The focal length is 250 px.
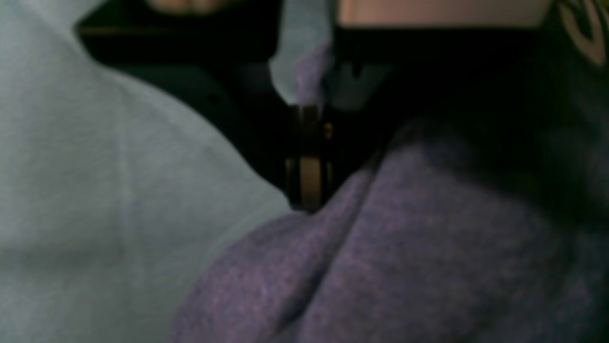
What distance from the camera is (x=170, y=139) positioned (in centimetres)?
12.4

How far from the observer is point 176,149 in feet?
0.406

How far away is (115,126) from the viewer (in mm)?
125

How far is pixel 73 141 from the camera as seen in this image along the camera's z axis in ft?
0.401

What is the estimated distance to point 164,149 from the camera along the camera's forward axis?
0.124 m

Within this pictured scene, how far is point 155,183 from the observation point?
0.121 m

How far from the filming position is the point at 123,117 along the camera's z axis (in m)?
0.126

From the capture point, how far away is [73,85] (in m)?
0.126

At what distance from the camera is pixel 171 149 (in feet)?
0.406
